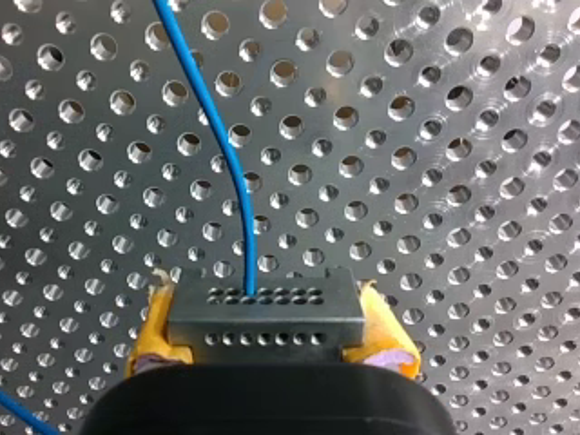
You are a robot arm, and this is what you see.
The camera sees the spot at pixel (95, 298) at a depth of 24.7cm.
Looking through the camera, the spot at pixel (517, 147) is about 21.5cm away.
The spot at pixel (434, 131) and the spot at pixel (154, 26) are 10.8cm apart.
